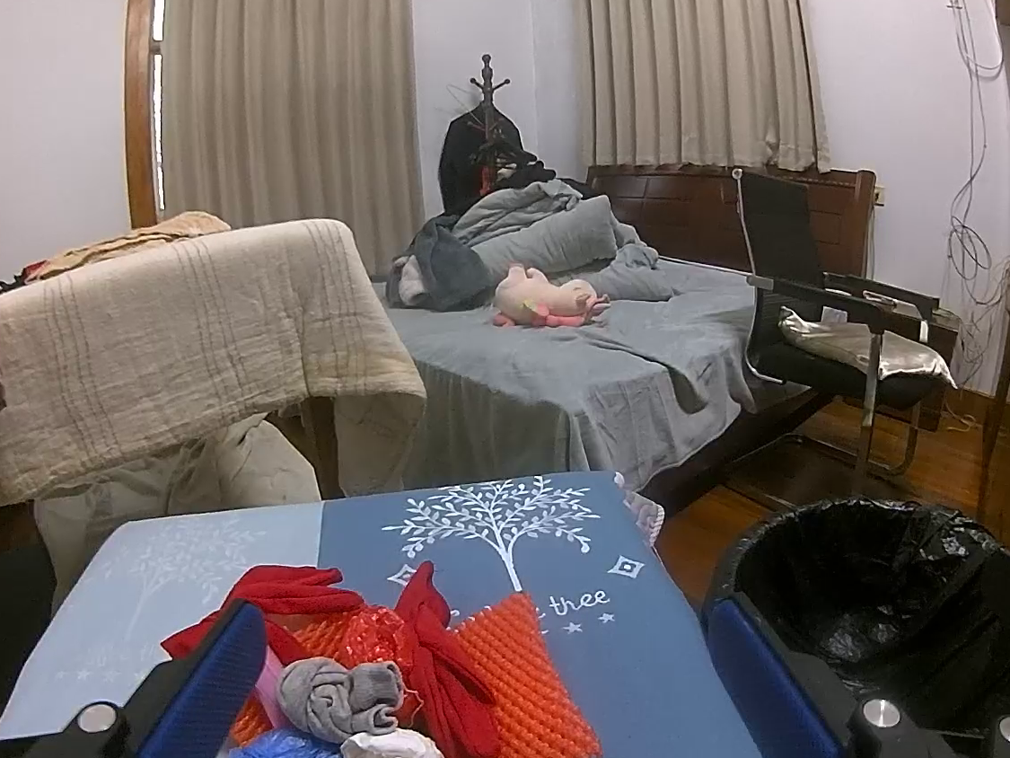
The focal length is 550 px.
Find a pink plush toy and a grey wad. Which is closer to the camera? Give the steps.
Pink plush toy: at (546, 297), depth ~ 141.9 cm
Grey wad: at (340, 693), depth ~ 27.0 cm
Depths: 27.0 < 141.9
Answer: grey wad
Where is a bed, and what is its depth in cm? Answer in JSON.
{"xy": [576, 368], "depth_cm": 111.5}
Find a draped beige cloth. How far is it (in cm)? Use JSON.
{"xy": [174, 342], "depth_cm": 66.6}
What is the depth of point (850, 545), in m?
0.475
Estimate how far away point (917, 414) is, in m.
1.335
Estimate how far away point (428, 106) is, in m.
2.784
